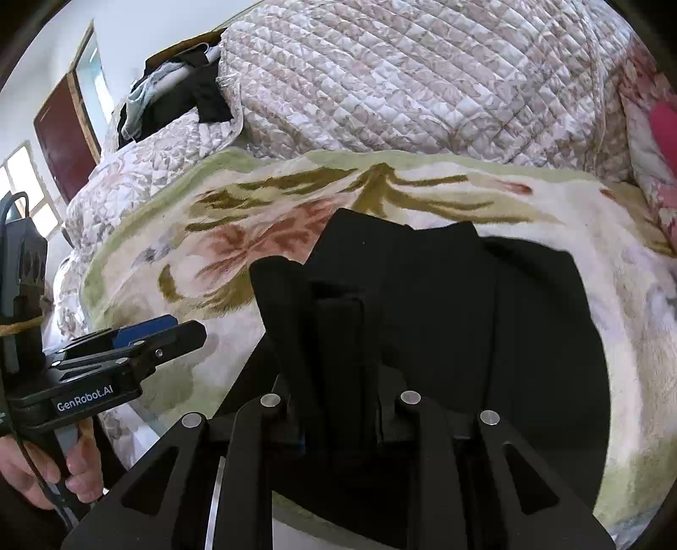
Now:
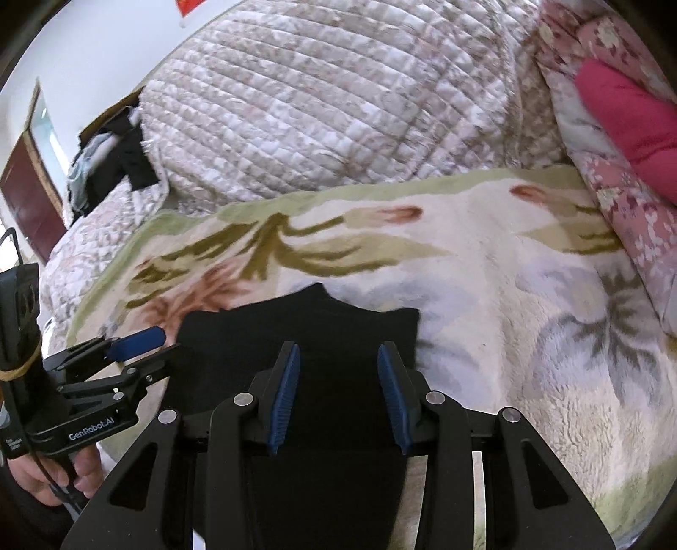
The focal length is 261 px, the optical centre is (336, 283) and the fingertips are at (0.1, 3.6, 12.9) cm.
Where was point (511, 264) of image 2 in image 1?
[616, 242]
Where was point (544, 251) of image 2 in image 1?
[635, 240]
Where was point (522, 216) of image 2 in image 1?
[614, 211]
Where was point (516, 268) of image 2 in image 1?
[621, 246]
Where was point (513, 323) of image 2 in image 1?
[625, 285]
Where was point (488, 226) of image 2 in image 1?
[590, 213]
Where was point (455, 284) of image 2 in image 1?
[579, 249]
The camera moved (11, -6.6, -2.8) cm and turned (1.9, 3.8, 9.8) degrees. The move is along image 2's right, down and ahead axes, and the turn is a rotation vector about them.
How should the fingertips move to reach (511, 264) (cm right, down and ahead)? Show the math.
Same point in image 1: (616, 242)
Lens distortion: too large to triangulate
Estimated depth ≈ 18.9 cm
Right of the camera ≈ 15.1 cm
Down from the camera ≈ -1.7 cm
Offset = (right, down, depth) − fingertips = (15.1, -1.7, 18.9) − (0.1, 3.6, 12.9) = (15.0, -5.3, 6.0) cm
Between the fingers? no
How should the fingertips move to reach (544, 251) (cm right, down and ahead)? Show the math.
Same point in image 1: (635, 240)
Lens distortion: too large to triangulate
Estimated depth ≈ 17.8 cm
Right of the camera ≈ 18.7 cm
Down from the camera ≈ -2.9 cm
Offset = (right, down, depth) − fingertips = (18.7, -2.9, 17.8) − (0.1, 3.6, 12.9) = (18.6, -6.5, 4.9) cm
Between the fingers? no
